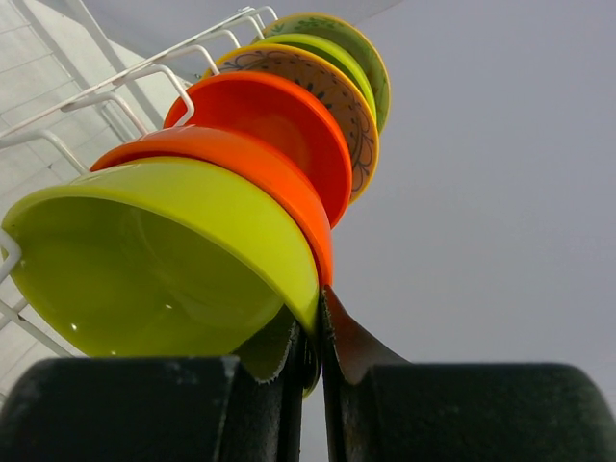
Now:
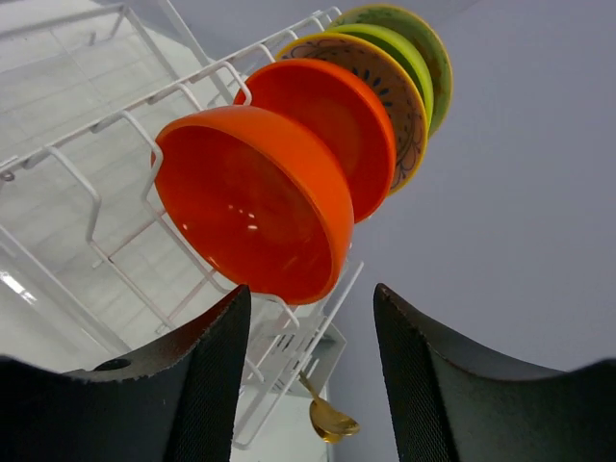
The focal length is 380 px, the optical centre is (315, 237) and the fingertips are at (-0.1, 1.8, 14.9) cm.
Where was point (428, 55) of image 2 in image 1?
[367, 69]
